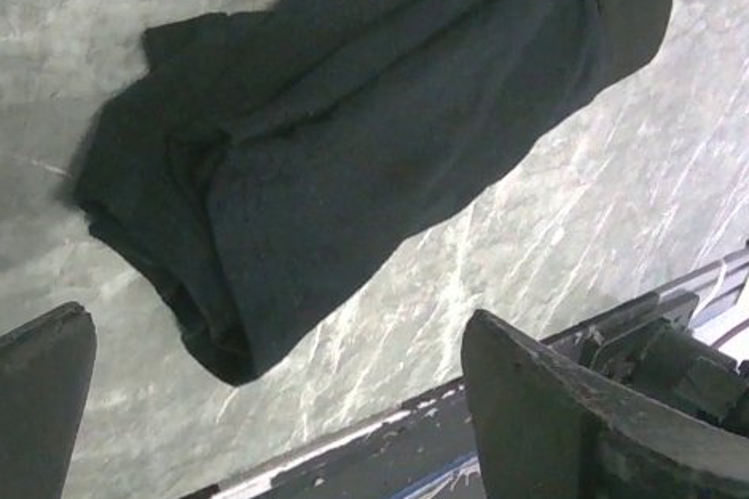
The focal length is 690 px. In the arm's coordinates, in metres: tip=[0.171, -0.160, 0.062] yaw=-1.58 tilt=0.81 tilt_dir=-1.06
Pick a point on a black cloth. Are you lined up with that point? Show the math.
Black cloth: at (330, 113)
Going straight down, the gripper lands at: (188, 258)
Offset right in the image ~ 0.041 m
Offset up in the image ~ 0.030 m
Image right, in the arm's axes = (cos(yaw), sin(yaw)) = (cos(-1.58), sin(-1.58)) = (-0.009, -1.000)
Image up, in the arm's axes = (-sin(yaw), cos(yaw)) = (1.000, -0.009)
Move = offset right * image right + offset up * image up = 0.041 * (-0.009, -1.000) + 0.030 * (1.000, -0.009) = (0.030, -0.041) m
Goal = tip + move = (0.171, -0.160) + (0.030, -0.041) = (0.201, -0.201) m
Length of the move = sqrt(0.030**2 + (-0.041)**2) = 0.051 m
Lined up (within 0.02 m)? 0.051 >= 0.02, so no
